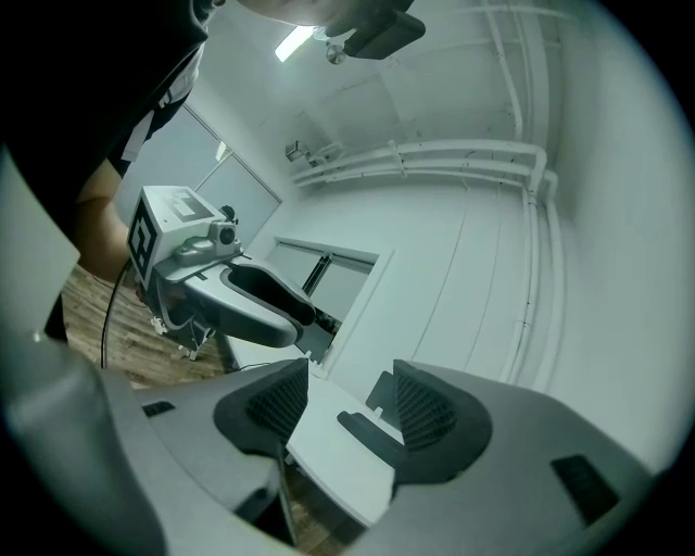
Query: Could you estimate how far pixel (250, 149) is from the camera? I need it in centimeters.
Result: 187.0 centimeters
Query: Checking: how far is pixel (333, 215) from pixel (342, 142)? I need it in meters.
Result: 1.400 meters
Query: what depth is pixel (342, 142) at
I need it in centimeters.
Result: 220.6 centimeters
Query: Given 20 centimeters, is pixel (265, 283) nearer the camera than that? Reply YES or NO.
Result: YES
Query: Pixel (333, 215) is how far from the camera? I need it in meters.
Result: 2.037 meters
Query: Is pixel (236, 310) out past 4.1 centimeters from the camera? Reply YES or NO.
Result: YES
